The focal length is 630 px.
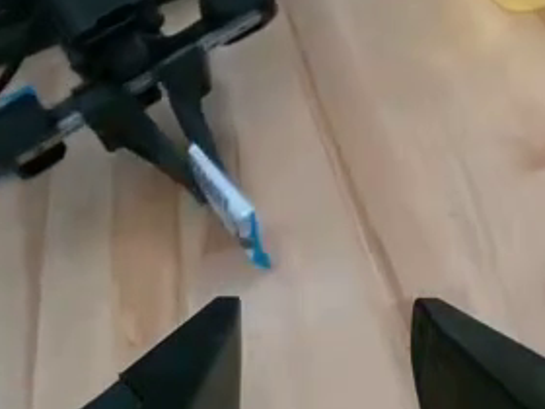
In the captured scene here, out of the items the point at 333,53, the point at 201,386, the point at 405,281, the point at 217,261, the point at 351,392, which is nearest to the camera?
the point at 201,386

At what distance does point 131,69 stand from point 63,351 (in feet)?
0.522

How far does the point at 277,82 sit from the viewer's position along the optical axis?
42.3 cm

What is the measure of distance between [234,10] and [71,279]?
0.179 m

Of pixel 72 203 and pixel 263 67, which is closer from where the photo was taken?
pixel 72 203

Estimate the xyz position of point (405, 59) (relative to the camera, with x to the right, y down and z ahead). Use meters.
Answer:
(0.083, -0.090, 0.398)

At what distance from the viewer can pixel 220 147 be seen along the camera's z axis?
39.7 cm

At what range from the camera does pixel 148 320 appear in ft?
1.068

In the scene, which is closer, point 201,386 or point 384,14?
point 201,386

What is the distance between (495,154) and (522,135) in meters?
0.019

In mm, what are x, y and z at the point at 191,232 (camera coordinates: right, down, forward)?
(-45, 16, 356)

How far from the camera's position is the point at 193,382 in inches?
2.87

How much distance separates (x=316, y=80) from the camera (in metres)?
0.410

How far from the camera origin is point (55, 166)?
43.7 cm

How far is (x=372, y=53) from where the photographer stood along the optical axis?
41.2 centimetres

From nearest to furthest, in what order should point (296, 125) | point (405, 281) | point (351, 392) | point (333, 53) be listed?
point (351, 392), point (405, 281), point (296, 125), point (333, 53)

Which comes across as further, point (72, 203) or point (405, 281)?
point (72, 203)

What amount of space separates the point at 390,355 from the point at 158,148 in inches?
7.01

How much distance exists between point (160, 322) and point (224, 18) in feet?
0.574

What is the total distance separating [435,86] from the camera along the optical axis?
1.227 feet

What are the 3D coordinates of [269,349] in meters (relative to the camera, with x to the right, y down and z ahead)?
(-0.001, 0.067, 0.293)

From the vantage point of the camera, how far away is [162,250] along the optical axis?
13.98 inches

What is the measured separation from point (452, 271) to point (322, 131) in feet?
0.416
